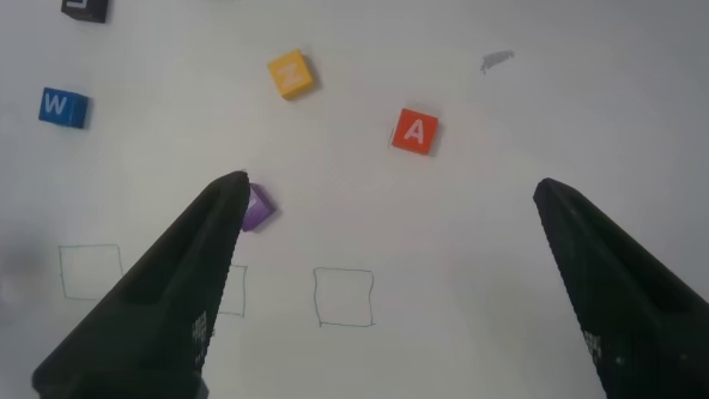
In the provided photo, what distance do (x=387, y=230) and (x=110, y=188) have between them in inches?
9.79

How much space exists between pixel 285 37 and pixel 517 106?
0.204 meters

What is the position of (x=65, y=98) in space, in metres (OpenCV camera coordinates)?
(-0.248, -0.086, 0.336)

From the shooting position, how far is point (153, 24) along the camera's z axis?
346 mm

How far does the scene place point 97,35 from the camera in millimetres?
351

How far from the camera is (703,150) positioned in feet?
0.996

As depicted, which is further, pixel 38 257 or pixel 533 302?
pixel 38 257

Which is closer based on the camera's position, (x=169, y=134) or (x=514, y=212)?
(x=514, y=212)

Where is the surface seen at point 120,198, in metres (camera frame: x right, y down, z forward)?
(-0.208, -0.001, 0.348)

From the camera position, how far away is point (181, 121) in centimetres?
34.3

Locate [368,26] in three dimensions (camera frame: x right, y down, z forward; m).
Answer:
(0.012, -0.145, 0.329)

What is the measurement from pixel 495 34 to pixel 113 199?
1.180 ft

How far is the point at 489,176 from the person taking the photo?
31.9cm

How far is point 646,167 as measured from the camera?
307mm

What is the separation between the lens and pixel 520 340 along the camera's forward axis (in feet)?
1.032

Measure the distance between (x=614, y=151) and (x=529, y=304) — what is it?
142 millimetres

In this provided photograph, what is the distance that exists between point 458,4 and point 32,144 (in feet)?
1.301

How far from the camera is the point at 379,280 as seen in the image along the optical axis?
0.326 metres

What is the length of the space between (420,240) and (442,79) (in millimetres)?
135

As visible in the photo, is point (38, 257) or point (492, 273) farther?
point (38, 257)

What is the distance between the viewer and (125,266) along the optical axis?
347 millimetres
